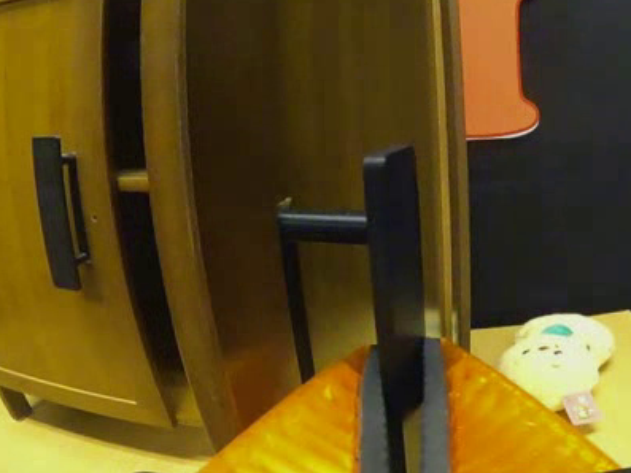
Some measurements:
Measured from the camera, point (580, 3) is 0.680m away.
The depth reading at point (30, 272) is 0.458m.
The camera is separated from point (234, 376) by 0.151m.
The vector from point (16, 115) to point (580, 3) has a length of 0.838m.
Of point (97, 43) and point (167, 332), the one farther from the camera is point (167, 332).
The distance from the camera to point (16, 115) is 0.405m.
